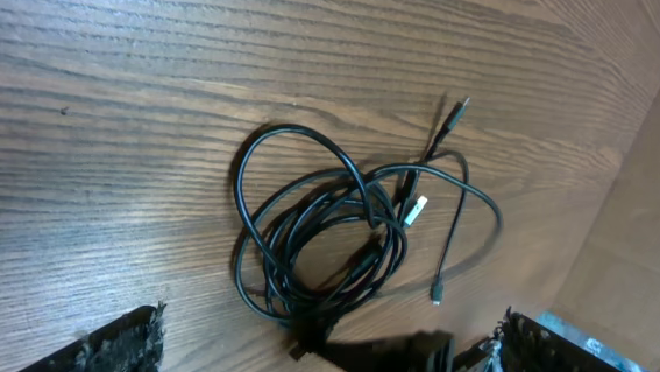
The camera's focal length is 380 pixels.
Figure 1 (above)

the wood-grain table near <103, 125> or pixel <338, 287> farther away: pixel <338, 287>
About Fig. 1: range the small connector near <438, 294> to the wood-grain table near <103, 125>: 403 mm
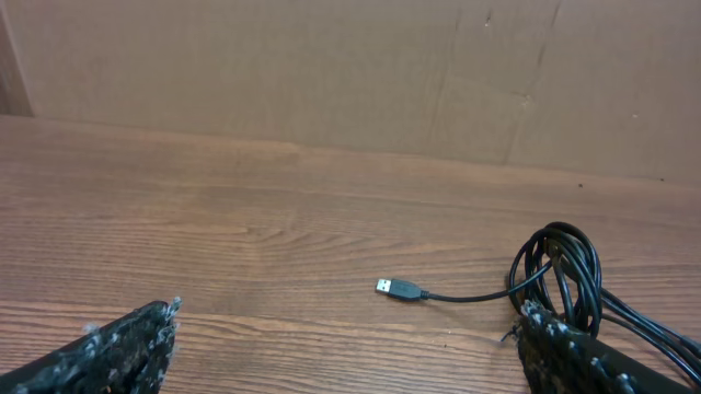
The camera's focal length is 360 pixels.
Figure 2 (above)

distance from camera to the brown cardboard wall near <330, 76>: 563 mm
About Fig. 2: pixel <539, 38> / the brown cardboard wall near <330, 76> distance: 326 mm
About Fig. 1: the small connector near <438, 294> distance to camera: 454 mm
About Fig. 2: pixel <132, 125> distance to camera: 598 mm
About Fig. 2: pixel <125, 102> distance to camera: 578 mm
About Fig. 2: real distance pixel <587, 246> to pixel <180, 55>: 581 mm
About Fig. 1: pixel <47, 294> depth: 173 mm
